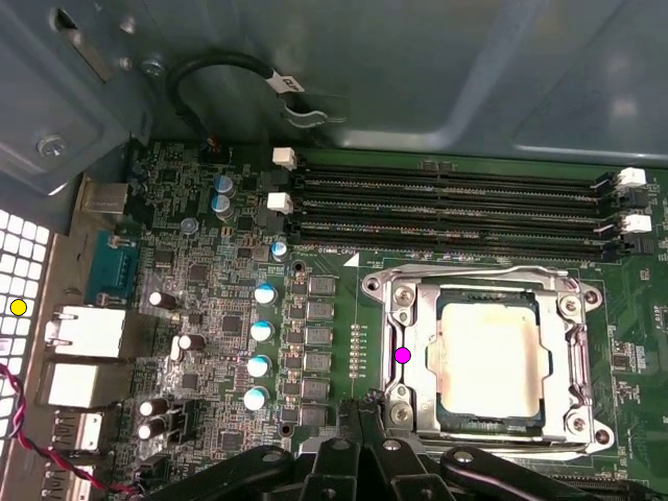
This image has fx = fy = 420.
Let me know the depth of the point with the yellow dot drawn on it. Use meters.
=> Around 0.132 meters.
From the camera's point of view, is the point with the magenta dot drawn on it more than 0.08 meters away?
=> Yes.
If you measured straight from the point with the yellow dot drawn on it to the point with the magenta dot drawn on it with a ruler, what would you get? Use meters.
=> Around 0.137 meters.
